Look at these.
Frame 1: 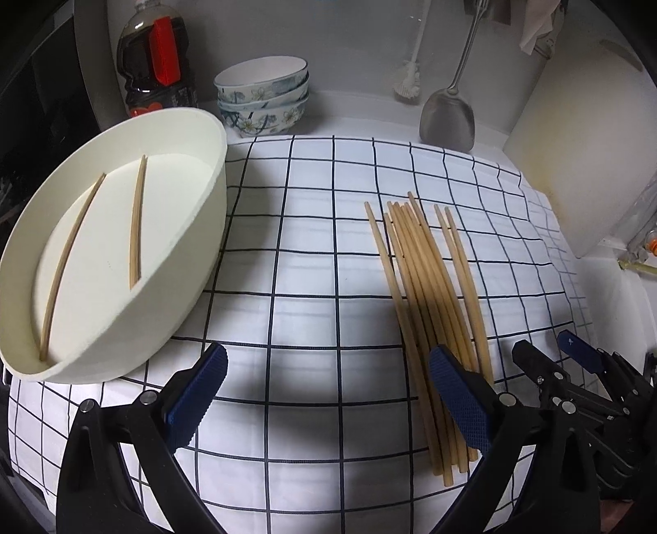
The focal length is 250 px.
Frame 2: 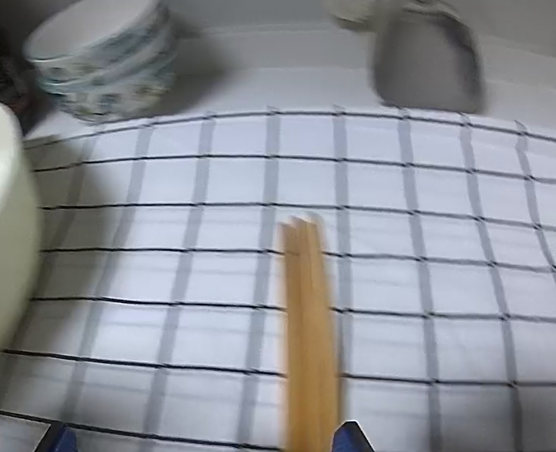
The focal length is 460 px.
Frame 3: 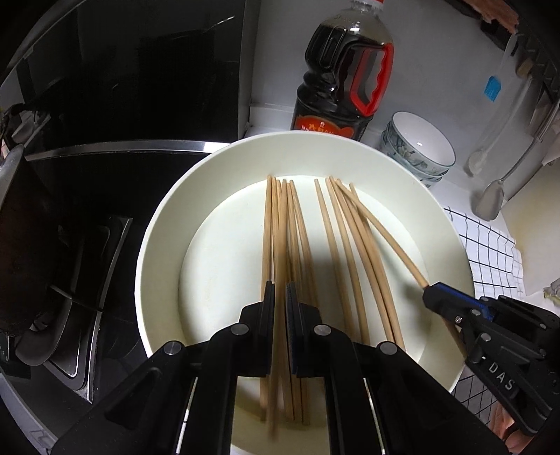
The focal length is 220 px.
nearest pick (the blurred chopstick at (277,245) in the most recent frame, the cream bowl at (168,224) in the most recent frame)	the cream bowl
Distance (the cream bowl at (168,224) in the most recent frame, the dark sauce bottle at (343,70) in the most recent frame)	21.9cm
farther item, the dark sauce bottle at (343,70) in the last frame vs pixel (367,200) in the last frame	pixel (367,200) in the last frame
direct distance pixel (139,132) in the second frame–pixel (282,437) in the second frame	24.5cm
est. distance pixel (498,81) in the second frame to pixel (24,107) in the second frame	46.5cm
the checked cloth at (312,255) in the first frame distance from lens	20.3cm
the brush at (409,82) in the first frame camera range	28.4cm
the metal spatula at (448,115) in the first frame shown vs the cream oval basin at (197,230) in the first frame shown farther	the metal spatula
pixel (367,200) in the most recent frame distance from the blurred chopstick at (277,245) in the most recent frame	13.0cm
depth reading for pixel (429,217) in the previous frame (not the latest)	29.1cm
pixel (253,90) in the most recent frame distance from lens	28.3cm
